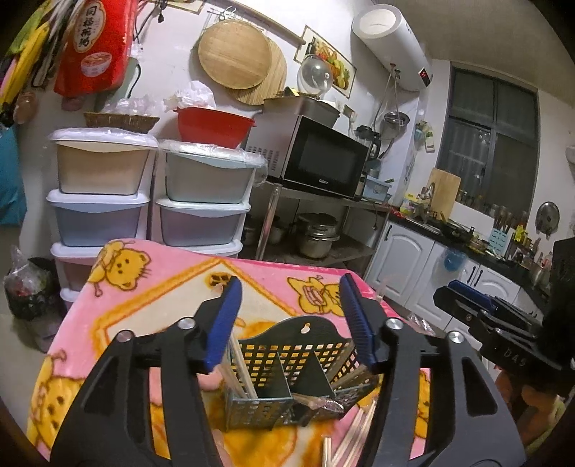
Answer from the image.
Which is more close to camera, the surface at (381, 84) or the surface at (277, 332)? Answer in a sentence. -> Looking at the surface at (381, 84) and the surface at (277, 332), what sits nearer the lens is the surface at (277, 332).
The surface at (275, 146) vs the surface at (111, 186): how much deeper into the scene is the first? Answer in a sentence. -> The depth gap between the surface at (111, 186) and the farther surface at (275, 146) is 375 mm.
Now find how far the surface at (160, 392) is from the surface at (381, 84). Reply in plain English. -> Straight-line distance, the surface at (381, 84) to the surface at (160, 392): 2258 mm.
